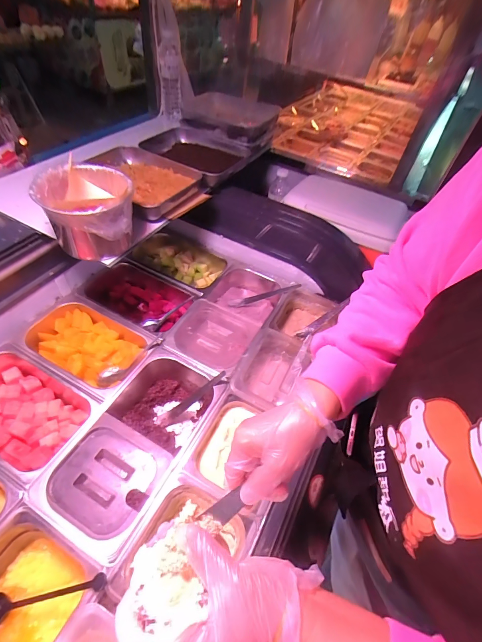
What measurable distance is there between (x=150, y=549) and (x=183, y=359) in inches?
14.60

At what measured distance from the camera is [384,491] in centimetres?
29.5

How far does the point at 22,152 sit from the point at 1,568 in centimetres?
82.8

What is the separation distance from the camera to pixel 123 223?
0.54 m

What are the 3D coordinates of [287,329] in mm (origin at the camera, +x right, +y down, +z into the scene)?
(121, 22, 821)

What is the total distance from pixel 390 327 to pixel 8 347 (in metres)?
0.68

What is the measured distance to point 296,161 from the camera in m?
1.03

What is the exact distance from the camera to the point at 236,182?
3.491 ft

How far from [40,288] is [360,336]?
651 mm

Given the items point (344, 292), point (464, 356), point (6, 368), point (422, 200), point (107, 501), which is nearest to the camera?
point (464, 356)

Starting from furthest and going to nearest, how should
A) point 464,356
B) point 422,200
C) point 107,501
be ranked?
1. point 422,200
2. point 107,501
3. point 464,356

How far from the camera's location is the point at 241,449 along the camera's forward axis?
1.071 ft

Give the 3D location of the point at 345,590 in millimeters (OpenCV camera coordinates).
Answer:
(189, 486, 568)

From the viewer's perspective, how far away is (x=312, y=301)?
0.84 meters

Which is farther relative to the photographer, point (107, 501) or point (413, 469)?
point (107, 501)

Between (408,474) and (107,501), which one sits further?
(107,501)

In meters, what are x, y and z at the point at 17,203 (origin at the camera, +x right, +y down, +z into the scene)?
(-0.559, -0.295, 0.789)

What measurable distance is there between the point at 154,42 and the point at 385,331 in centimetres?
83.2

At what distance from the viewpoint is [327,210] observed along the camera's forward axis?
0.87 m

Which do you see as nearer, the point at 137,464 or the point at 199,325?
the point at 137,464

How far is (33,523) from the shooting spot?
45.5 cm

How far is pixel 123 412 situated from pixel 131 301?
0.949 ft

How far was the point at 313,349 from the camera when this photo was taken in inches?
15.03
